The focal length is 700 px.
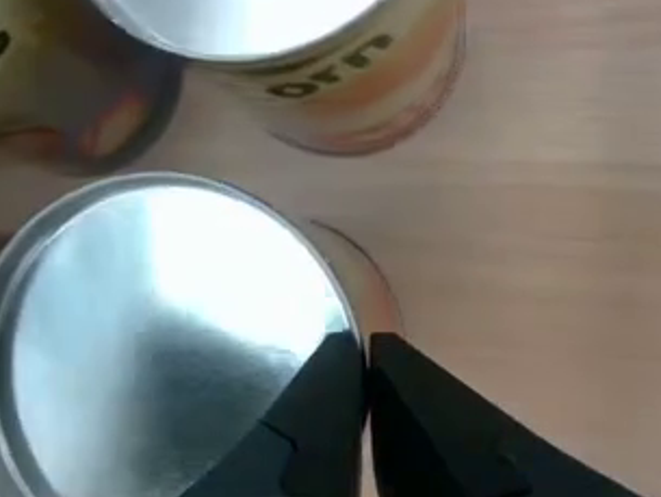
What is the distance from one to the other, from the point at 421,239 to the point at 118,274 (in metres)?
0.11

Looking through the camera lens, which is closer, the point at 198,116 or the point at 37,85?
the point at 37,85

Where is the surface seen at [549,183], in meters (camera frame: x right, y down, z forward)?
(0.060, -0.018, 0.196)

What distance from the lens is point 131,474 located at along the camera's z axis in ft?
0.37

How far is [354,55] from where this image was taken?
120mm

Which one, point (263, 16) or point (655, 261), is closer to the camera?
point (263, 16)

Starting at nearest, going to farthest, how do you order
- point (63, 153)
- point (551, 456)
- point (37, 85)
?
point (551, 456), point (37, 85), point (63, 153)

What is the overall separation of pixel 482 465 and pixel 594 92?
0.15m

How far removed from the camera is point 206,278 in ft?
0.37

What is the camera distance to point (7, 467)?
116mm

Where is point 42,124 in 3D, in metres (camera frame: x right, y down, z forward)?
(-0.069, -0.029, 0.163)

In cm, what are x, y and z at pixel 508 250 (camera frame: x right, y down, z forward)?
(4.9, 0.1, 19.8)

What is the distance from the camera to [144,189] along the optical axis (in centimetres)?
11.6

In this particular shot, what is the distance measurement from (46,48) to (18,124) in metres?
0.02

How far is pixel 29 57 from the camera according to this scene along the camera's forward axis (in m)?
0.14

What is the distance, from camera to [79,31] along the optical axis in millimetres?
153

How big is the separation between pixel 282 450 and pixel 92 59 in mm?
125

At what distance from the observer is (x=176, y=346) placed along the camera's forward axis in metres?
0.11

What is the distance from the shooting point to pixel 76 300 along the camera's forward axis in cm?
11.7

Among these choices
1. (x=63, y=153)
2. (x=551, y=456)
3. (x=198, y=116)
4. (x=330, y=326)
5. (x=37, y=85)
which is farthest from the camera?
(x=198, y=116)

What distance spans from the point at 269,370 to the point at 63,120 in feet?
0.31

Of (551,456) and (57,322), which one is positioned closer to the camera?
(551,456)

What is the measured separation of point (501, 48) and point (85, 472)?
0.15m
